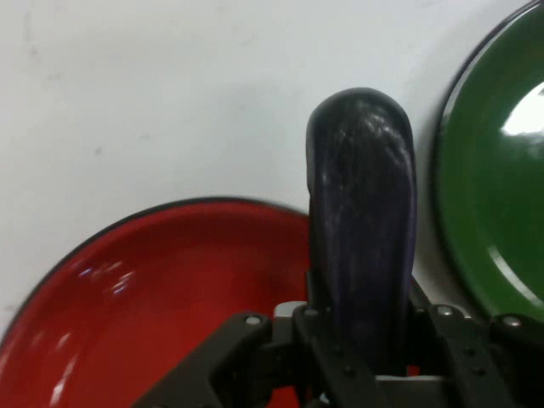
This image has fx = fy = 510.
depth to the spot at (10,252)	314 mm
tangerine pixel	not in this picture
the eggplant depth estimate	151 mm
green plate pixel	(494,186)
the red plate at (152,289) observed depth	292 mm
